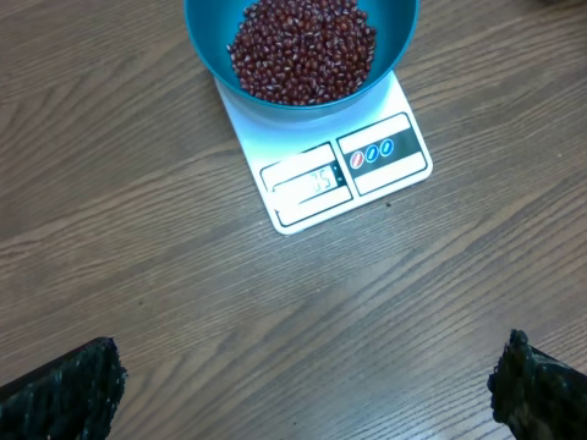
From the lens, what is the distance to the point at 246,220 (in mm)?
368

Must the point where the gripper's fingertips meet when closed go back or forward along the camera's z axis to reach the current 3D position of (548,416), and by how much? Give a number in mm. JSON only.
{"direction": "back", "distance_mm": 18}

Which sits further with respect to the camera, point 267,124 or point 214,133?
point 214,133

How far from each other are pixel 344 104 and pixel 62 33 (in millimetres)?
306

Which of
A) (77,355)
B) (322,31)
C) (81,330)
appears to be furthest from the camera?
(81,330)

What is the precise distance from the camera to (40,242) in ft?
1.24

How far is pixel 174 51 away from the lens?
39.4 cm

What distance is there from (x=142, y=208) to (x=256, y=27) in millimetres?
190

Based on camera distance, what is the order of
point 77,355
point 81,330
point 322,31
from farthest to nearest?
point 81,330
point 322,31
point 77,355

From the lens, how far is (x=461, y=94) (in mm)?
372

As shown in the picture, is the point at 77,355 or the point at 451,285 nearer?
the point at 77,355

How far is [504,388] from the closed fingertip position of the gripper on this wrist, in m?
0.05

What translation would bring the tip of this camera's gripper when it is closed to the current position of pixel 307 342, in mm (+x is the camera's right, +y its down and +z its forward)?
(8, 75, 256)

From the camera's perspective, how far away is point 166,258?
368mm

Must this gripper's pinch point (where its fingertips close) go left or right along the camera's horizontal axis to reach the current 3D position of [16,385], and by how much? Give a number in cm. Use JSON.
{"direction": "left", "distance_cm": 5.3}

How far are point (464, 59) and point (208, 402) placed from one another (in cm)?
39.8

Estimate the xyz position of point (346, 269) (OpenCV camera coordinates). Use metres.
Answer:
(0.048, 0.045, 0.358)

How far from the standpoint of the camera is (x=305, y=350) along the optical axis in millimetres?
351

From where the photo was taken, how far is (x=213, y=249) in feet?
1.20

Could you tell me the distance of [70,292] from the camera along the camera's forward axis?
369 mm

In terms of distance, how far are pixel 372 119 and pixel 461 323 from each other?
0.20 metres

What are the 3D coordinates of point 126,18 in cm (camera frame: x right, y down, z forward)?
(-16.5, -20.0, 40.2)

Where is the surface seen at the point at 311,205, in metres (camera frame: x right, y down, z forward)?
(0.016, -0.012, 0.351)

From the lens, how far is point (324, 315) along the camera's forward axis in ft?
1.16

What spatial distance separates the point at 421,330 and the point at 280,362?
12.8cm

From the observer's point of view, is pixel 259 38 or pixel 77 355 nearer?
pixel 77 355

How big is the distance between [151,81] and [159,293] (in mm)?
203
